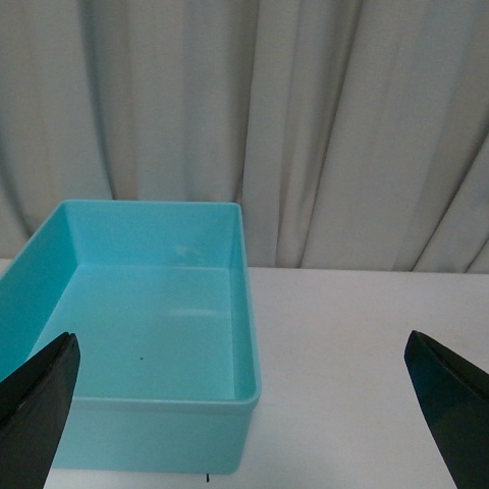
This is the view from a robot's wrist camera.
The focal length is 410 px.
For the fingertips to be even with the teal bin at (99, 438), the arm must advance 10.8 centimeters.
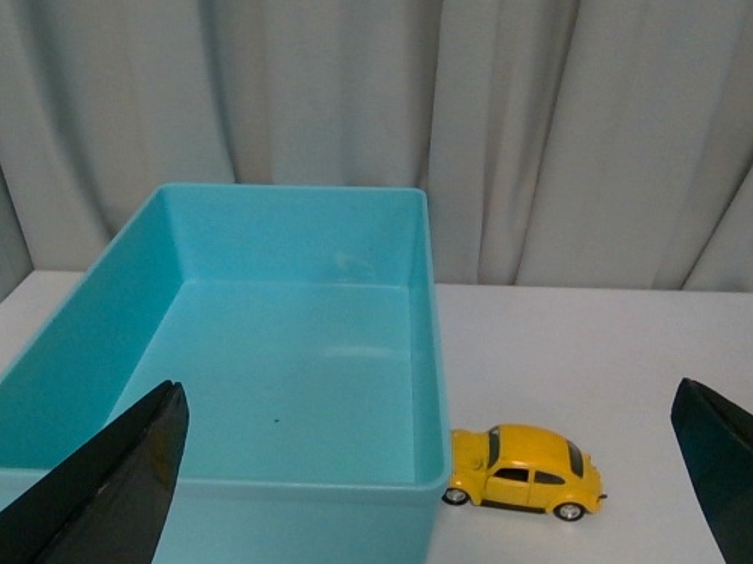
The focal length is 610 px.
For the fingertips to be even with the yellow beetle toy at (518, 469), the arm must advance 16.9 centimeters.
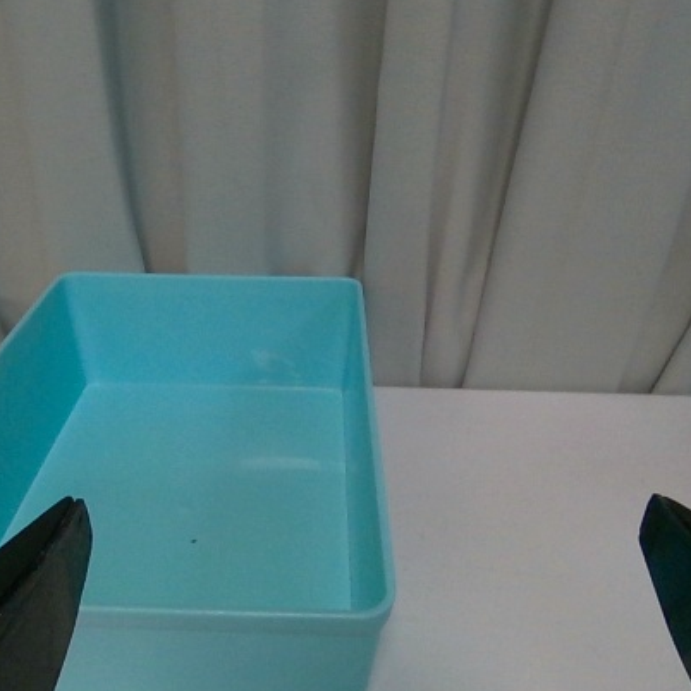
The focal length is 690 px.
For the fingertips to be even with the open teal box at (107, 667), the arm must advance 10.7 centimeters.
